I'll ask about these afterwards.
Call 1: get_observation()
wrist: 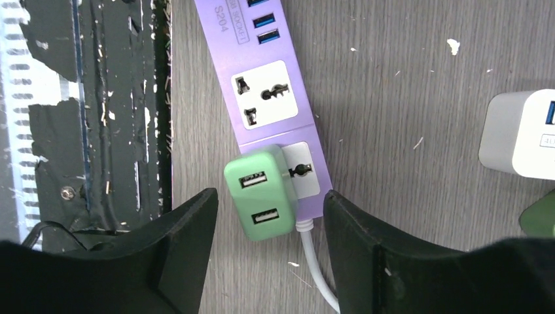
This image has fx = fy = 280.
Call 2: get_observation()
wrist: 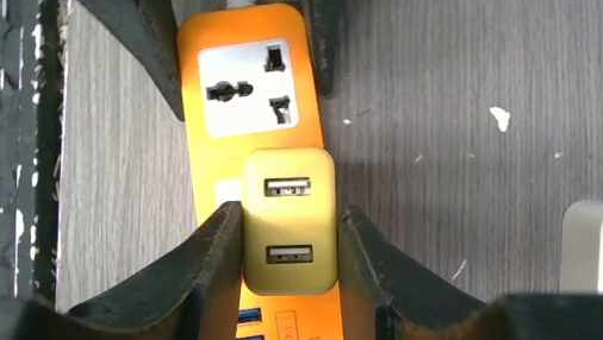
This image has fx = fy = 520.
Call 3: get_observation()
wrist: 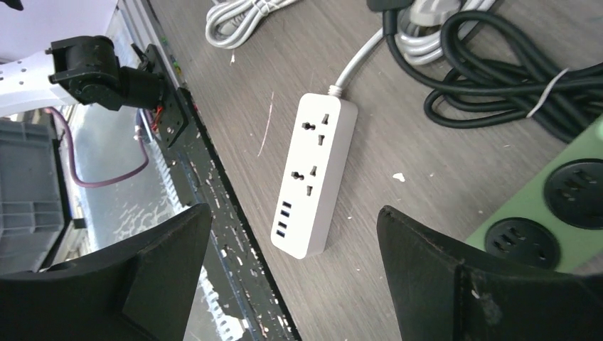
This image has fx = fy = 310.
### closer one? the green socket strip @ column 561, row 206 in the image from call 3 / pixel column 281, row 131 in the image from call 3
the green socket strip @ column 561, row 206 in the image from call 3

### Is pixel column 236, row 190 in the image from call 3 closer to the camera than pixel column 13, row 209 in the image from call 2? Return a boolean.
false

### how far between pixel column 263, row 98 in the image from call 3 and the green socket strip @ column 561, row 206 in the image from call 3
30.4 cm

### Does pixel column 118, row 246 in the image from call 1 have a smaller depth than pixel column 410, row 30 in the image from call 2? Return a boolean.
true

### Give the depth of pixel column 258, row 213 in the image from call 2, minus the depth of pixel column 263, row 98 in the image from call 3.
-23.9 cm

